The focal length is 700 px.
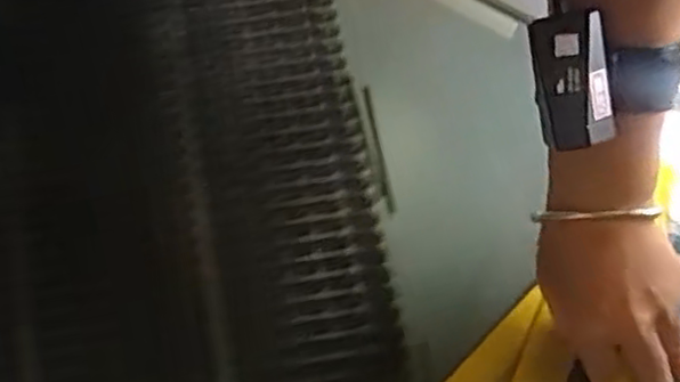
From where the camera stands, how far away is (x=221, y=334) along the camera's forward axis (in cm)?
48.4

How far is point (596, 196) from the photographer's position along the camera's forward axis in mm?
448

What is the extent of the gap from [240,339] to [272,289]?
0.041 meters

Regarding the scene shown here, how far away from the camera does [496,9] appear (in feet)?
1.940

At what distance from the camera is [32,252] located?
1.548 feet

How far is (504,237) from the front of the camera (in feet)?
2.021

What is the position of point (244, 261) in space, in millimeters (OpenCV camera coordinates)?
(-71, 50, 500)

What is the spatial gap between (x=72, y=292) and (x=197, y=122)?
0.154 meters

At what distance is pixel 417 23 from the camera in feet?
2.128

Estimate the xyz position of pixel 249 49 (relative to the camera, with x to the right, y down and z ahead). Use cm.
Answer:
(-7.3, -11.0, 53.8)

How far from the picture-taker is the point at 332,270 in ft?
1.671

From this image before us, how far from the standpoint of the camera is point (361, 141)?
53.4 centimetres

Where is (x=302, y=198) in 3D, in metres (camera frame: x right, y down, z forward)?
(-0.030, 0.005, 0.517)

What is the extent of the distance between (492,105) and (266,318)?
0.276m

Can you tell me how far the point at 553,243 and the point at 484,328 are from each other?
8.0cm

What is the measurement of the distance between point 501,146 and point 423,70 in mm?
95

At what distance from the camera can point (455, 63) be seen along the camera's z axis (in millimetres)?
641
